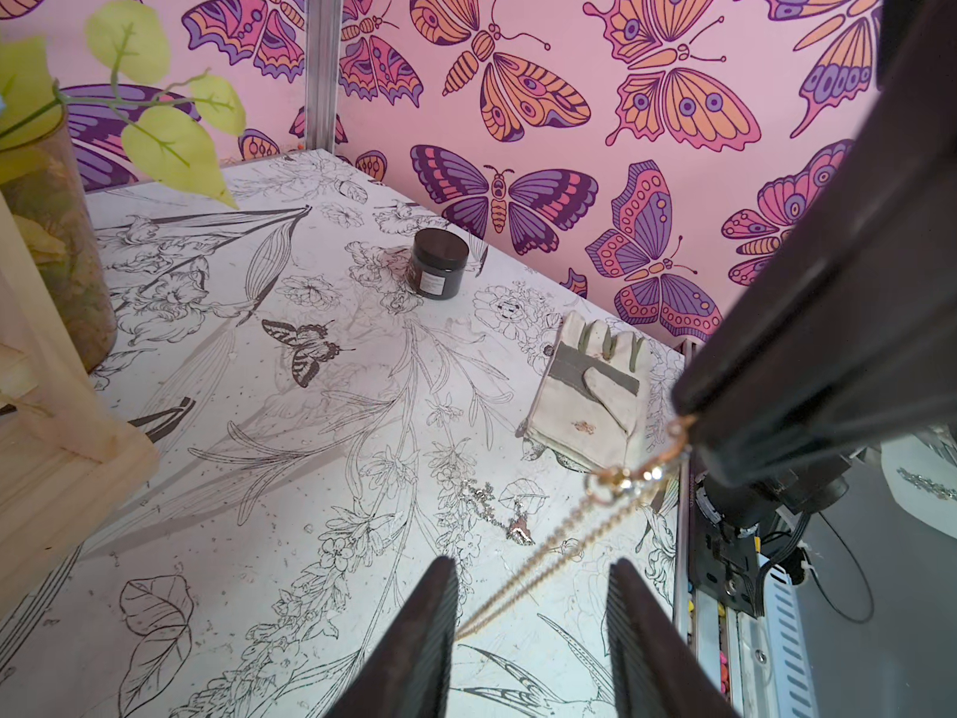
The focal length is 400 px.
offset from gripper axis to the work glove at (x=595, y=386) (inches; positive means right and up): 3.0, -6.9
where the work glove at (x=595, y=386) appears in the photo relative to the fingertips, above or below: above
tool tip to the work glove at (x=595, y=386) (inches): 16.4
